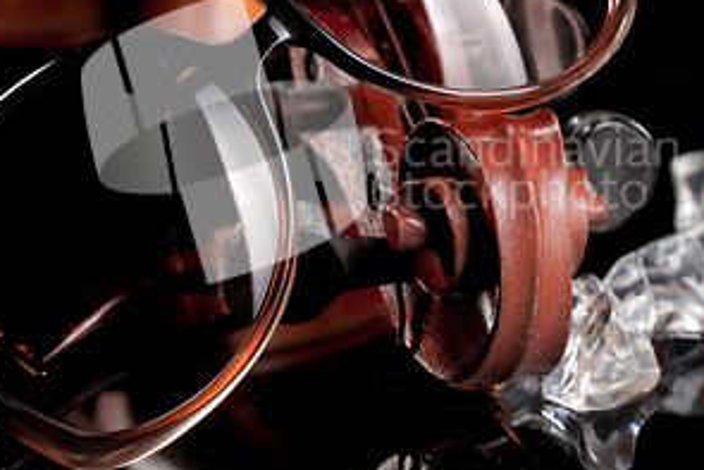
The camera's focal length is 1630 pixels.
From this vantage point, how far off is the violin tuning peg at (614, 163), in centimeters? 26.4
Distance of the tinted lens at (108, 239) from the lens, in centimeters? 24.9
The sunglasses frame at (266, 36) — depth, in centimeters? 25.7
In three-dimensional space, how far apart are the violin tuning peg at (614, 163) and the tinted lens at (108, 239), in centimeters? 8.2
